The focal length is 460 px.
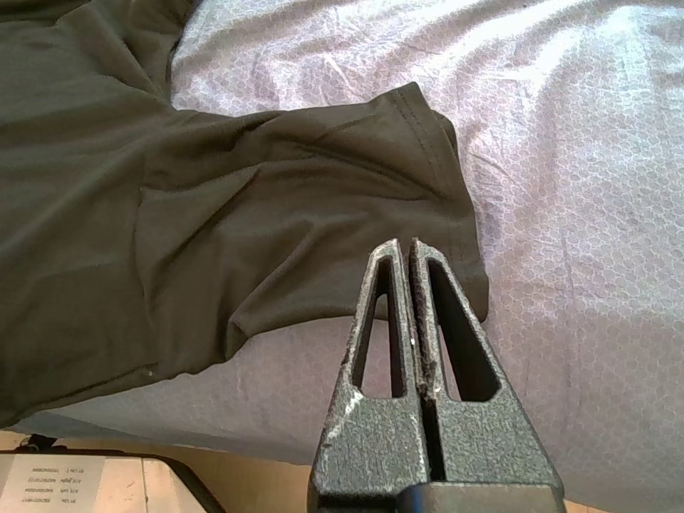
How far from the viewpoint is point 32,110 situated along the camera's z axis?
29.6cm

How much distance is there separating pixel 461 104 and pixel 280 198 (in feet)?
0.426

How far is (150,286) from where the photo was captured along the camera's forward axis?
257 millimetres

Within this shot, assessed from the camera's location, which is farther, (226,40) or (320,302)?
(226,40)

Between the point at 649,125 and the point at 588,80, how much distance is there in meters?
0.049

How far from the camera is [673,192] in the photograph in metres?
0.271

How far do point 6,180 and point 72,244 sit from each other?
62mm

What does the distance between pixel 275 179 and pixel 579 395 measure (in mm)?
211

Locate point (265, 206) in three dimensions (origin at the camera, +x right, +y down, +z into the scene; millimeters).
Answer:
(-42, -27, 257)

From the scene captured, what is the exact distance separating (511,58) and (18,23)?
0.358m

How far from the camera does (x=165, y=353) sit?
25.9 centimetres

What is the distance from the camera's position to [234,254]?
0.250 meters

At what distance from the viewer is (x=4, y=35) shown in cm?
34.3

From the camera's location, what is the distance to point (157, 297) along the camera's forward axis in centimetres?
26.0

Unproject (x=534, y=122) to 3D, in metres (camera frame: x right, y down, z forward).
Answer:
(0.124, -0.086, 0.288)

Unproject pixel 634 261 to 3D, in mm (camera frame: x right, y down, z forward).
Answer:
(175, 3, 263)

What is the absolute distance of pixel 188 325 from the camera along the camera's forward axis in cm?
25.5

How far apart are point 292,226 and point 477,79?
15.5cm

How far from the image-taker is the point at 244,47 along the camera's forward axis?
0.319 meters
